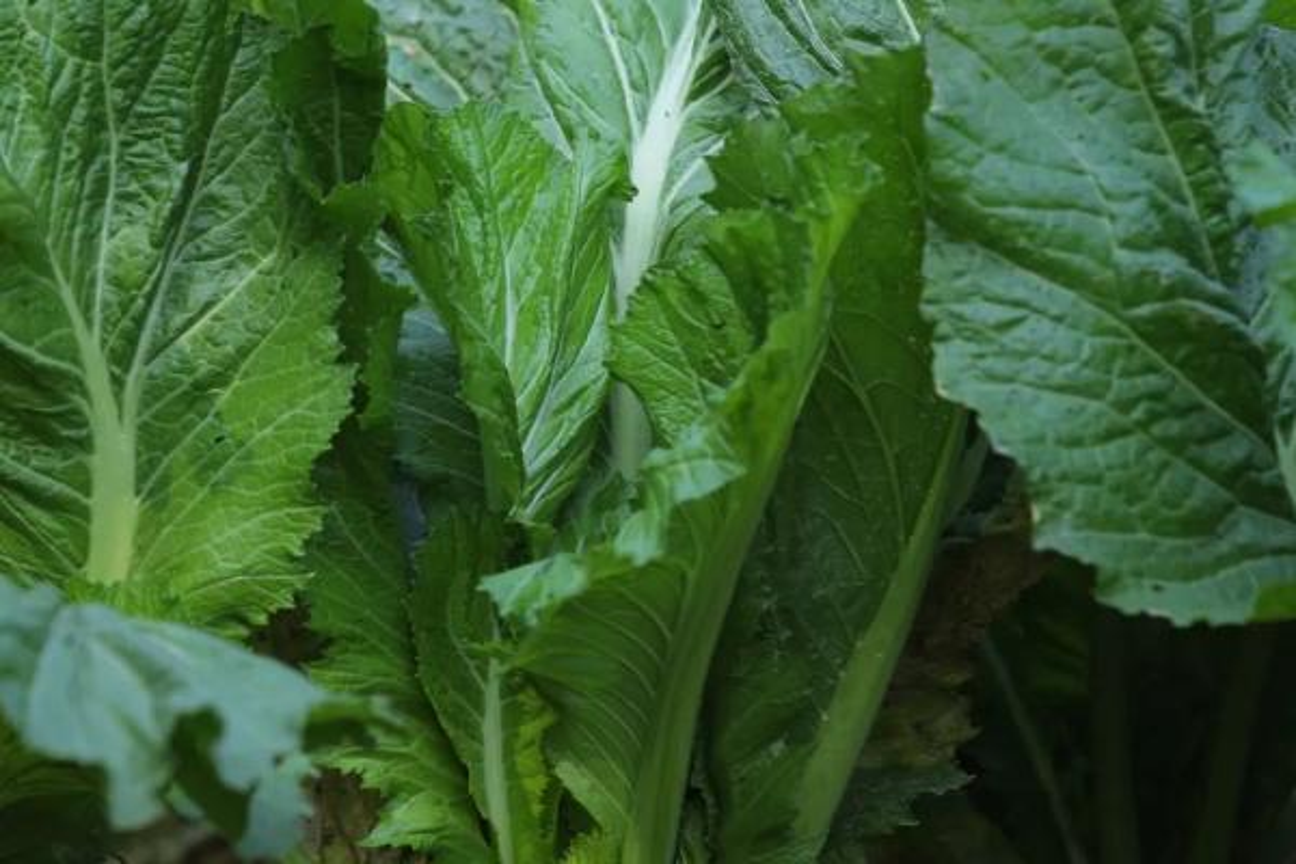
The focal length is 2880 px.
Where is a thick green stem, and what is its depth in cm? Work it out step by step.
Location: (873, 659)
Opposite edges: (804, 841), (964, 426)
Apparent size = √((964 − 804)² + (841 − 426)²) = 445 px
Actual size ≈ 17.7 cm
Depth = focal length × actual size / apparent size = 2880 × 17.7 / 445 = 114.6 cm
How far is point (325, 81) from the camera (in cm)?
118.0
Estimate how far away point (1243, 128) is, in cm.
107.9
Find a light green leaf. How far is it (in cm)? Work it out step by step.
Location: (508, 288)
Opposite edges: (469, 106), (560, 504)
Apparent size = √((560 − 469)² + (504 − 106)²) = 408 px
Actual size ≈ 16.1 cm
Depth = focal length × actual size / apparent size = 2880 × 16.1 / 408 = 113.6 cm
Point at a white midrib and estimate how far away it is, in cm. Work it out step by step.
Location: (106, 452)
Opposite edges: (50, 253), (124, 577)
Apparent size = √((124 − 50)² + (577 − 253)²) = 332 px
Actual size ≈ 13.3 cm
Depth = focal length × actual size / apparent size = 2880 × 13.3 / 332 = 115.4 cm
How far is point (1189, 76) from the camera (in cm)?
108.2
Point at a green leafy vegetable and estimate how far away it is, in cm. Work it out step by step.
Location: (687, 510)
Opposite edges: (584, 802), (811, 141)
Apparent size = √((811 − 584)² + (802 − 141)²) = 699 px
Actual size ≈ 25.9 cm
Depth = focal length × actual size / apparent size = 2880 × 25.9 / 699 = 106.7 cm
